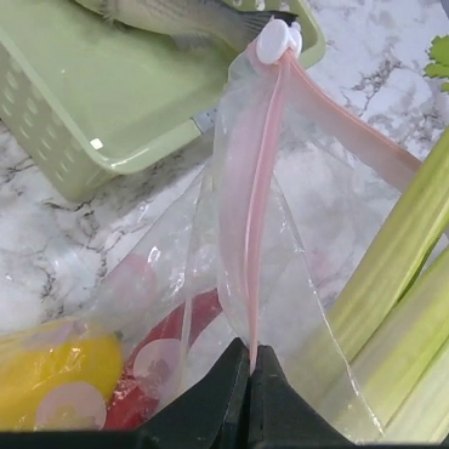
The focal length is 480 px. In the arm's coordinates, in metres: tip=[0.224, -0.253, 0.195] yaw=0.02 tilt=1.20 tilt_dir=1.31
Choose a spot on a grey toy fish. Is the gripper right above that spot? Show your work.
Grey toy fish: pixel (189, 21)
Spot straight below the gripper: (94, 383)
Error right in the image ~ 0.032 m
Error up in the image ~ 0.248 m
Image right, in the arm's axes = (cos(yaw), sin(yaw)) = (cos(0.02), sin(0.02)) = (1.000, 0.020)
Image up, in the arm's axes = (-sin(yaw), cos(yaw)) = (-0.020, 1.000)
Move = error right * image right + error up * image up = 0.032 * (1.000, 0.020) + 0.248 * (-0.020, 1.000) = (0.027, 0.249) m
Target = tip + move = (0.224, -0.253) + (0.027, 0.249) = (0.251, -0.004) m
Length of the move = sqrt(0.027**2 + 0.249**2) = 0.250 m
Lined up (within 0.02 m)? 0.250 >= 0.02, so no
